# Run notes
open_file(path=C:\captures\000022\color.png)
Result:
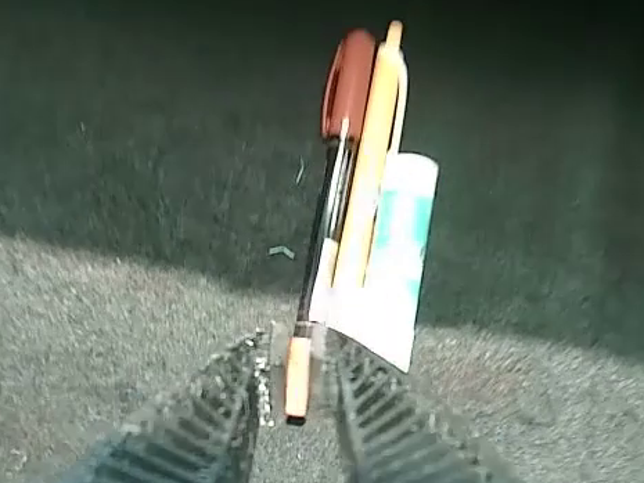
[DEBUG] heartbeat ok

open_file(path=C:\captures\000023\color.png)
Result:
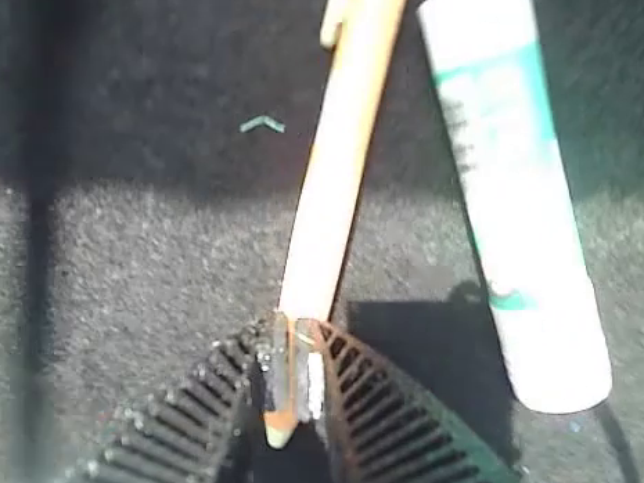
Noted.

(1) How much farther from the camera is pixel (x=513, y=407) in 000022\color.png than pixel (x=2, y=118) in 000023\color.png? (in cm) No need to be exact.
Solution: 8 centimetres
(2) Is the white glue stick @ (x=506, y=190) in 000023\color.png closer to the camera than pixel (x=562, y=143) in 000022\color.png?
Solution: yes
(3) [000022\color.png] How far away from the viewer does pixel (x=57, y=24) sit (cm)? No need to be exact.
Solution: 26 centimetres
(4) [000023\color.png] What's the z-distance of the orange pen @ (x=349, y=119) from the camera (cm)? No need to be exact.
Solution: 14 centimetres
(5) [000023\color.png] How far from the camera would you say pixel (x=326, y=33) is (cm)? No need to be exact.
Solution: 14 centimetres
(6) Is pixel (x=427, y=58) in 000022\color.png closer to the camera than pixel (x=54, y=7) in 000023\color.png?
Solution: no
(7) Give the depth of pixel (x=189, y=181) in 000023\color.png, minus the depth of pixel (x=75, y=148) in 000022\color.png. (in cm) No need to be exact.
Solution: -9 centimetres
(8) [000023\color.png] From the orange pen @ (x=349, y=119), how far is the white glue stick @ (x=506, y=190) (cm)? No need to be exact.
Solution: 4 centimetres
